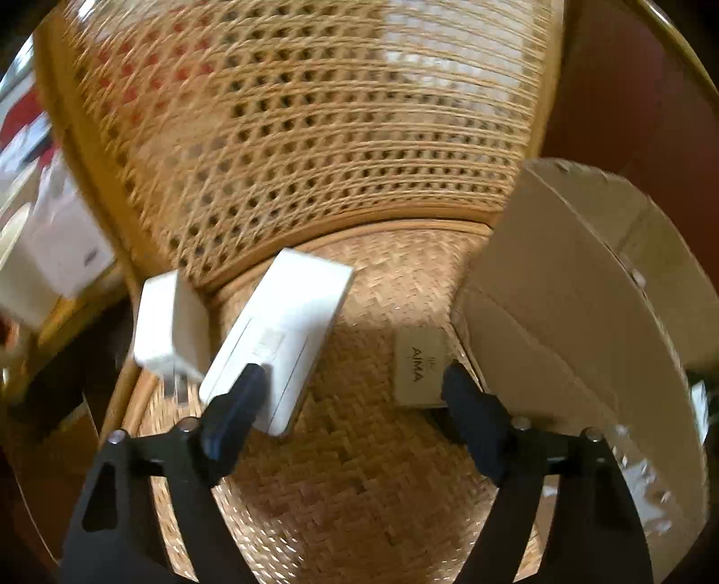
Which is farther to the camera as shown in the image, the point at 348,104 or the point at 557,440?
the point at 348,104

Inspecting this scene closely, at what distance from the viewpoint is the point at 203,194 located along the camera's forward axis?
13.0 cm

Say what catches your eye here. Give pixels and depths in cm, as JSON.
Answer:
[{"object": "cardboard box", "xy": [584, 314], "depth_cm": 6.7}, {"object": "small beige AIMA tag", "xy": [420, 366], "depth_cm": 14.4}, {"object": "white plug adapter", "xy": [169, 323], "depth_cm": 10.9}, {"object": "flat white box", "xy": [288, 332], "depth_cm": 14.3}, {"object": "woven chair seat", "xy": [360, 472], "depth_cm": 11.6}]

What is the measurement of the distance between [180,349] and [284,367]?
0.176 feet

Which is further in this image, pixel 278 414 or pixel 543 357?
pixel 278 414

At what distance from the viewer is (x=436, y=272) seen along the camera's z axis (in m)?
0.195

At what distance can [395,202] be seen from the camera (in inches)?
8.40

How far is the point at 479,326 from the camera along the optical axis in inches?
5.17

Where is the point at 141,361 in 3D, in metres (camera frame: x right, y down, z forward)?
(-0.102, 0.032, 0.100)

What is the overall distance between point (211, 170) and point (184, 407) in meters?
0.134

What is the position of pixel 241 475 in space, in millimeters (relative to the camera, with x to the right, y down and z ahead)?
(-58, 92, 110)

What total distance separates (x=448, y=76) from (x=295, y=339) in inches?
7.75

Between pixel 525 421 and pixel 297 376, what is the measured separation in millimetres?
102

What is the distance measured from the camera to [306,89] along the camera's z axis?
0.122m

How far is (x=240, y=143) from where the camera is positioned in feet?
0.410

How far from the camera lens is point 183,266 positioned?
5.65 inches

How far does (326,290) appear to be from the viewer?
160mm

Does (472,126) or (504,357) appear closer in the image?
(504,357)
